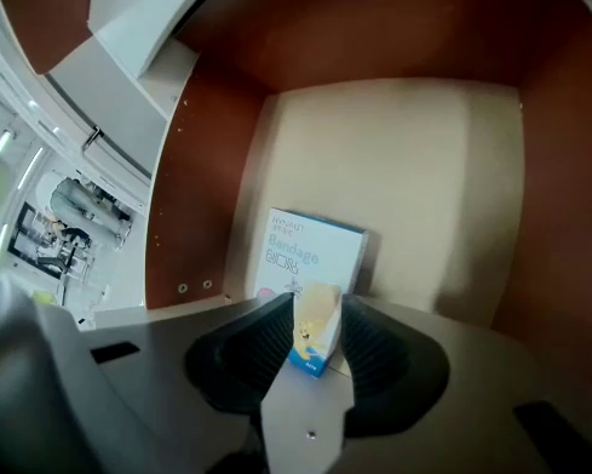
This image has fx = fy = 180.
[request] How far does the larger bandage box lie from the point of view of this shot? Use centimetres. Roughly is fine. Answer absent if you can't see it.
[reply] 14 centimetres
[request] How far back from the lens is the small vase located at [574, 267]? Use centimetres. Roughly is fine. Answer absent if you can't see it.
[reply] absent
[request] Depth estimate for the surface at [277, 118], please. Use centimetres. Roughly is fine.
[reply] 19 centimetres
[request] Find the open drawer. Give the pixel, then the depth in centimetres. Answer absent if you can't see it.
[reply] [440, 195], 10 centimetres
